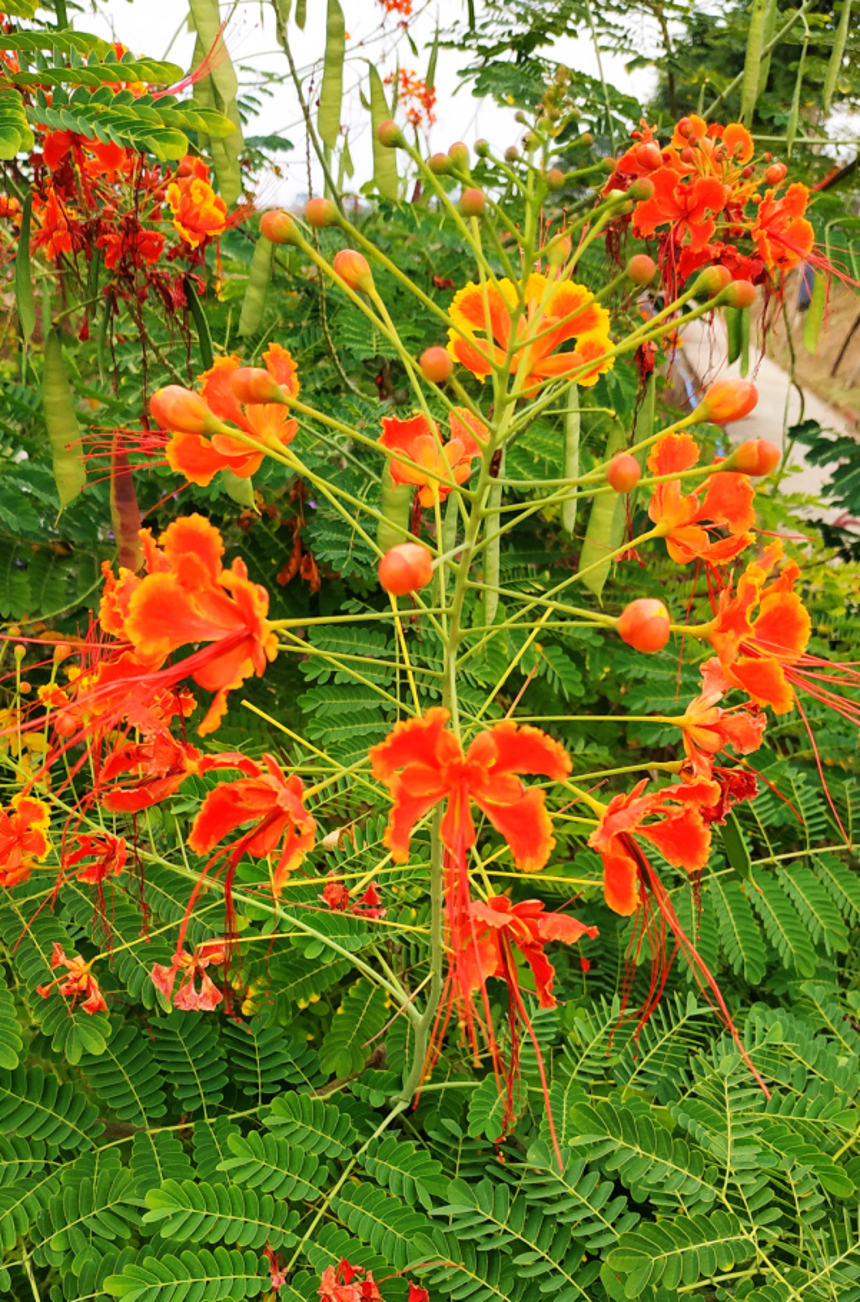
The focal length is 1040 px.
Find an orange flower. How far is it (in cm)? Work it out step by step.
Location: (191, 613)
Edges: (142, 530), (236, 687)
Apparent size = sqrt((236 - 142)**2 + (687 - 530)**2) = 183 px
Physical size ~ 5.0 cm
Distance = focal length * physical size / apparent size = 1040 * 5.0 / 183 = 28.4 cm
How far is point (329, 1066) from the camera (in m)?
0.416
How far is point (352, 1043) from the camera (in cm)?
42.3
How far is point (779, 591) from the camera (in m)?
0.331
